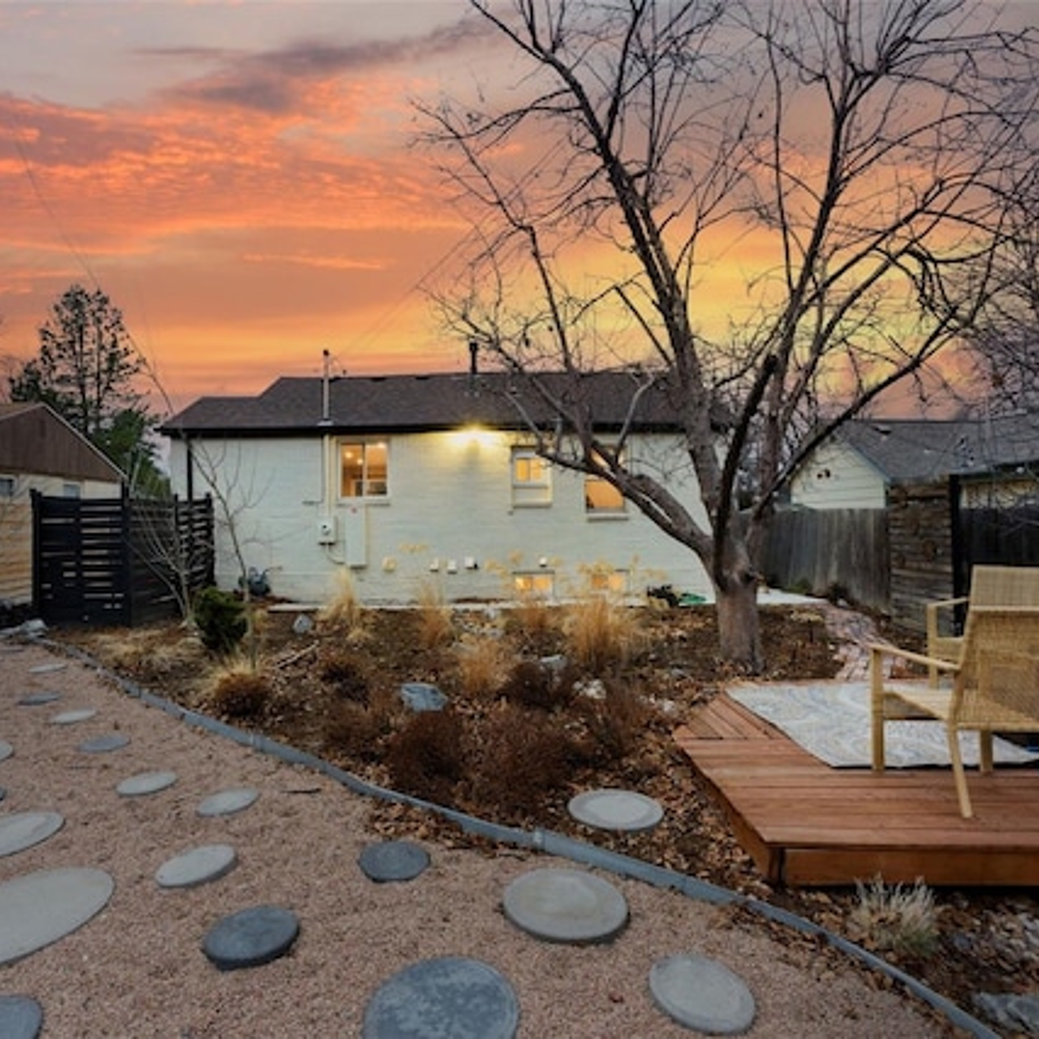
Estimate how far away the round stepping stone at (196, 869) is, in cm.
279.5
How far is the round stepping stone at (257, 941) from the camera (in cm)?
231.2
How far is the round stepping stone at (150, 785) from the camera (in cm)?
367.8
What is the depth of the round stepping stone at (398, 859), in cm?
282.0
